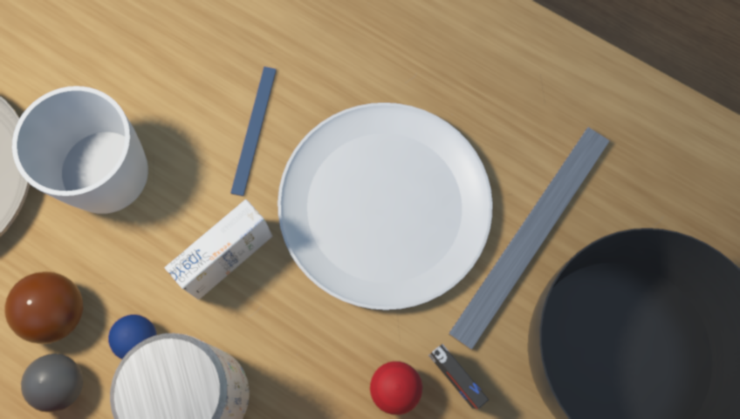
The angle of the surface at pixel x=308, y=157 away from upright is 64°.
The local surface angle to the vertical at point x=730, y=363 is 11°.
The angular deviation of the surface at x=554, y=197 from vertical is 90°.
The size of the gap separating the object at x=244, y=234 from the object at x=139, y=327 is 36 mm.
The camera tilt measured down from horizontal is 75°.
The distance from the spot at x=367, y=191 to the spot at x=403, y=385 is 164 mm.
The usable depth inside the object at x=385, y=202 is 12 mm.
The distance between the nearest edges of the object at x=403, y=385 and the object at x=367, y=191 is 40 mm.
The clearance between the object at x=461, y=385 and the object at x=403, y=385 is 17 mm.
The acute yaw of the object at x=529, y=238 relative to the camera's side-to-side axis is 55°.
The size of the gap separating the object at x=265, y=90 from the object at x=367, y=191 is 31 mm.
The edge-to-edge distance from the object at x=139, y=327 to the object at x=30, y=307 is 25 mm.
